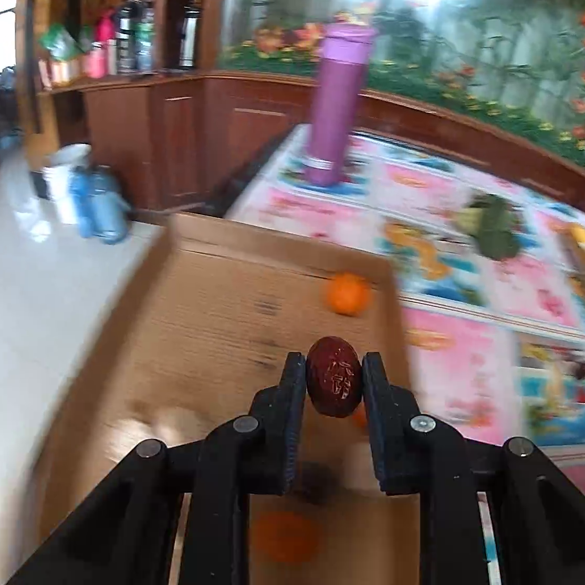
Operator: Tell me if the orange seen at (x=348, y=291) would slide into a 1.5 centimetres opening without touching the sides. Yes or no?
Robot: no
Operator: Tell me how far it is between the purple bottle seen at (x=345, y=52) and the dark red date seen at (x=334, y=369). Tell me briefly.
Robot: It comes to 34.6 centimetres.
